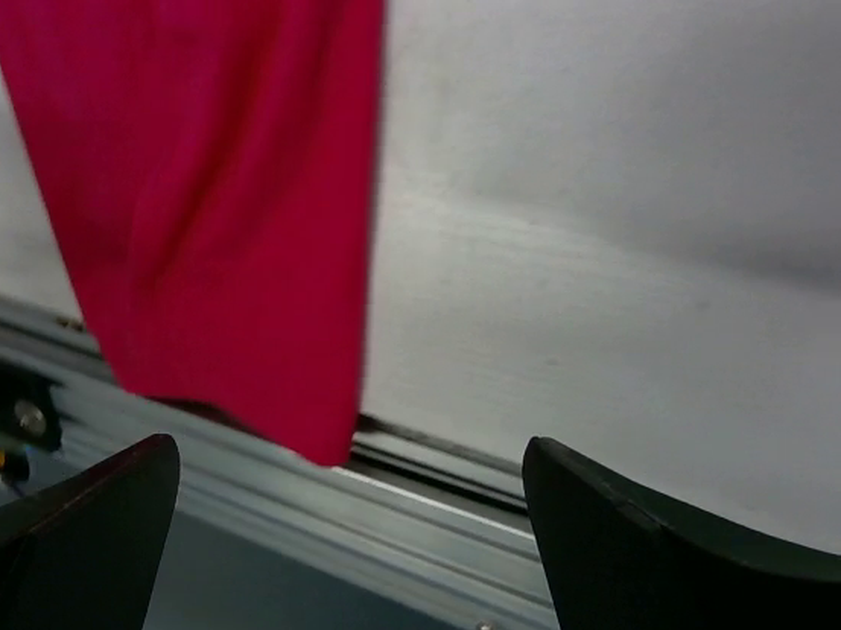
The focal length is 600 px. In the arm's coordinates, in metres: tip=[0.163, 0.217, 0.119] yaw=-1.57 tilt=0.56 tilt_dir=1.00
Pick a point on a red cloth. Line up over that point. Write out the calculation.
Red cloth: at (199, 130)
Where the gripper would land: (479, 268)
Gap right in the picture ≈ -0.126 m
Gap up in the picture ≈ 0.041 m
Picture right, in the arm's axes = (cos(yaw), sin(yaw)) = (cos(-1.57), sin(-1.57)) = (0.001, -1.000)
Picture up, in the arm's axes = (-sin(yaw), cos(yaw)) = (1.000, 0.001)
Move = gap right × picture right + gap up × picture up = -0.126 × (0.001, -1.000) + 0.041 × (1.000, 0.001) = (0.041, 0.126) m
Target = tip + move = (0.163, 0.217) + (0.041, 0.126) = (0.204, 0.343) m
Length of the move = √(0.041² + 0.126²) = 0.133 m
Lined up to begin with (within 0.02 m)? 0.133 ≥ 0.02, so no
